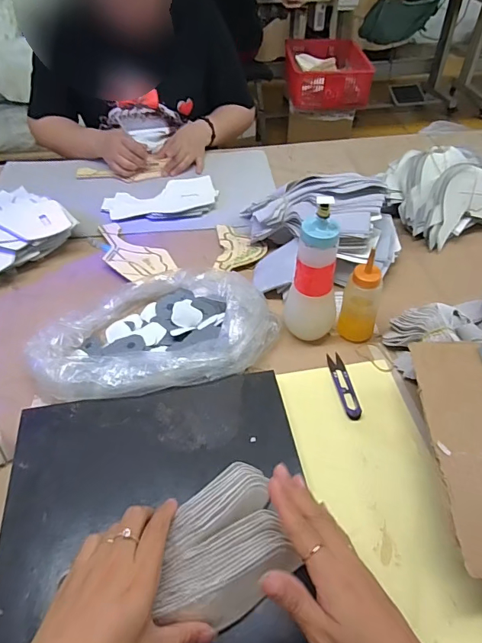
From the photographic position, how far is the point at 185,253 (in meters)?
0.74

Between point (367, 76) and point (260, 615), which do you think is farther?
point (367, 76)

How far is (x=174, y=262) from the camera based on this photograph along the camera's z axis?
723 millimetres

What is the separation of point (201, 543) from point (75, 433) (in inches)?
8.07

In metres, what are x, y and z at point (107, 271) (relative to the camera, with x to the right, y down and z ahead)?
(-0.216, -0.082, 0.706)

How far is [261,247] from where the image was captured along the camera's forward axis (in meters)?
0.73

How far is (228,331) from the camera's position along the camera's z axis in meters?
0.55

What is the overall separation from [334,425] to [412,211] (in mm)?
431

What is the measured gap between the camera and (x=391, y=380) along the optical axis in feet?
1.79

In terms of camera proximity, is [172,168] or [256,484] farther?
[172,168]

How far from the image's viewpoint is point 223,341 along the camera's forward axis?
54.5cm

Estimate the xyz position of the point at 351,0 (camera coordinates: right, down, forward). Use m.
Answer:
(0.575, -1.674, 2.174)

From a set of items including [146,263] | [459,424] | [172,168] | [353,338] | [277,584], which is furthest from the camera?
[172,168]

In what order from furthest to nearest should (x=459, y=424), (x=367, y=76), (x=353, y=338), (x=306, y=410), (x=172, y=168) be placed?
(x=367, y=76)
(x=172, y=168)
(x=353, y=338)
(x=306, y=410)
(x=459, y=424)

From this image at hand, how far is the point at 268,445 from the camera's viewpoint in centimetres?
47.3

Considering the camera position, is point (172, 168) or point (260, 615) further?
point (172, 168)

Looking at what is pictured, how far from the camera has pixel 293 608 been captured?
30.0cm

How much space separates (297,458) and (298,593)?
0.565 feet

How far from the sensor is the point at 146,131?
978 millimetres

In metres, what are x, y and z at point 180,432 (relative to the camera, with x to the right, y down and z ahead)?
(-0.067, 0.124, 0.488)

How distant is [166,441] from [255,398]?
0.367 feet

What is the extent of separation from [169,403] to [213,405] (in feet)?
0.17

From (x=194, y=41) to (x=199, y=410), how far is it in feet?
2.62
